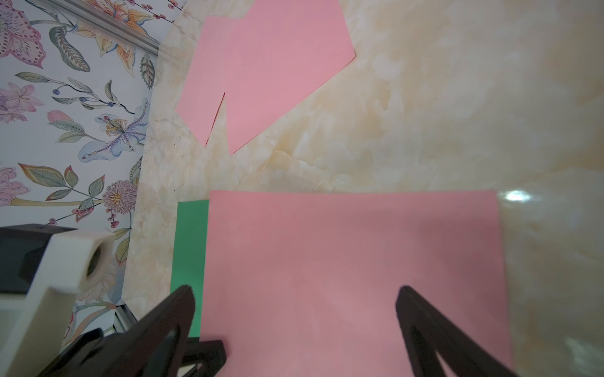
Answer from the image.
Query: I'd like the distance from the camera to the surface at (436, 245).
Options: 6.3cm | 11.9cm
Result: 11.9cm
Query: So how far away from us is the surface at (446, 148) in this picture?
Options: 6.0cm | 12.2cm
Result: 12.2cm
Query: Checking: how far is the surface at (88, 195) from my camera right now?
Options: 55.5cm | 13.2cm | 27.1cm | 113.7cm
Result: 55.5cm
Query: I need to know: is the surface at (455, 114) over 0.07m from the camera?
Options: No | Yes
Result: Yes
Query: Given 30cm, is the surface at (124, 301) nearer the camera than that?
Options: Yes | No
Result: No
